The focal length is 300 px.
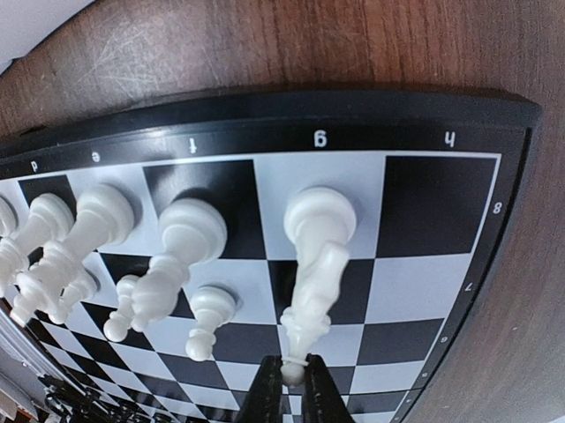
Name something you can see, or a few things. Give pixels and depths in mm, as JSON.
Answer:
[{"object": "white chessman", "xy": [313, 264], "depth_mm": 55}]

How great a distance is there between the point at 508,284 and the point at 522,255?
0.056 ft

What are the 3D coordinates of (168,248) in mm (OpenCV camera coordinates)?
(-29, 10, 69)

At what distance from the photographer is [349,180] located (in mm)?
71

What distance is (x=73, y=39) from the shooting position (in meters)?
0.070

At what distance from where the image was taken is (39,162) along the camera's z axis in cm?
7.6

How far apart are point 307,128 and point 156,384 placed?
0.174 metres

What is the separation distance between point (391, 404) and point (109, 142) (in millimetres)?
182

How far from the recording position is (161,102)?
7.9 centimetres

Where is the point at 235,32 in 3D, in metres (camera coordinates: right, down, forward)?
(-0.014, -0.047, 0.070)

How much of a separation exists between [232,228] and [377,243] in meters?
0.040

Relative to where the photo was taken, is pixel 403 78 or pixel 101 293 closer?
pixel 403 78

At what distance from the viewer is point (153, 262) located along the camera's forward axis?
0.209 feet

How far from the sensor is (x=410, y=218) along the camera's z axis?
7.6 cm

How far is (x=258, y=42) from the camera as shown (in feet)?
0.232

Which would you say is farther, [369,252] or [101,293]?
[101,293]

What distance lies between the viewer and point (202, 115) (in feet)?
0.218

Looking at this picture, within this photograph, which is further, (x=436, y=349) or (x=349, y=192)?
(x=436, y=349)
